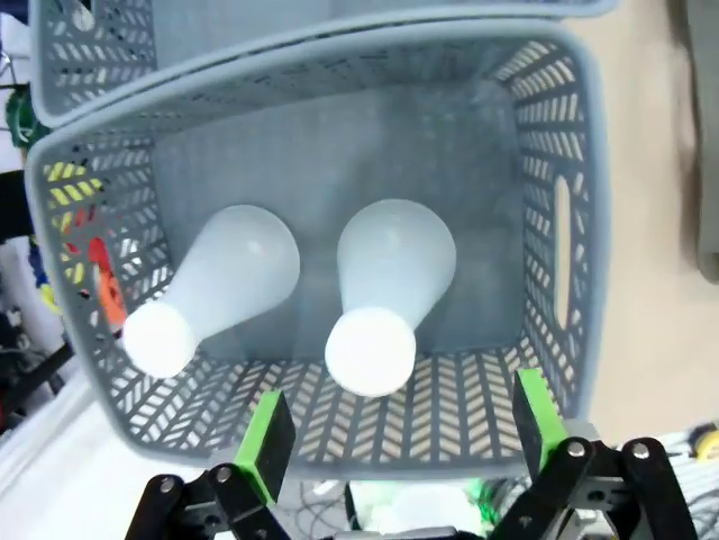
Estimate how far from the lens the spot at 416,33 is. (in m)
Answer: 0.136
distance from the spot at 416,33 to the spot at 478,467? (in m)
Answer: 0.217
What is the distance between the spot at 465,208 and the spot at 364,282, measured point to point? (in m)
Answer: 0.116
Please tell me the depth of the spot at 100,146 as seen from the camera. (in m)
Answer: 0.234
